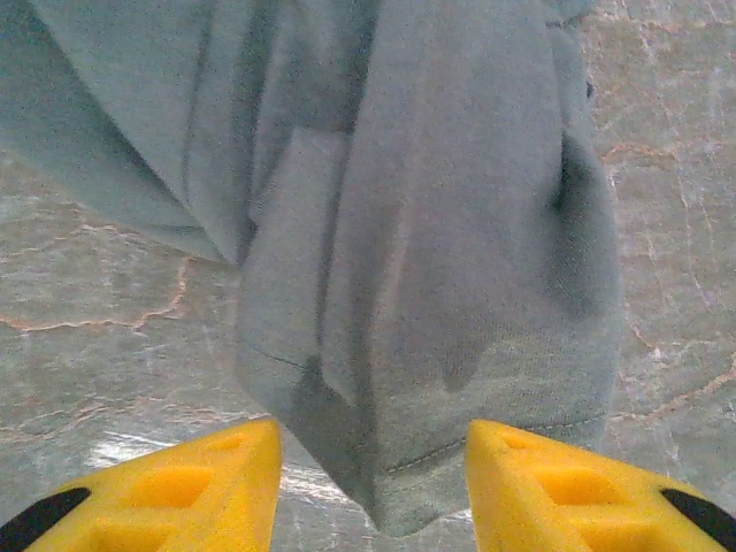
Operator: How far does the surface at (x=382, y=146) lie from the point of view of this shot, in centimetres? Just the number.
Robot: 10.0
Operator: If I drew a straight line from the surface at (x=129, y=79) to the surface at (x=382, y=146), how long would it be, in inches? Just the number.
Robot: 2.5
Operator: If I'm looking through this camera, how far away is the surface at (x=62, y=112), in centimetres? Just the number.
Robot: 11.4
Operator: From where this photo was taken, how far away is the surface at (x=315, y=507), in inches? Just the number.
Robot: 6.8
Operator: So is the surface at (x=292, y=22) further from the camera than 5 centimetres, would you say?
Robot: Yep
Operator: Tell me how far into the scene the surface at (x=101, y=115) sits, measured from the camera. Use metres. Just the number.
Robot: 0.115
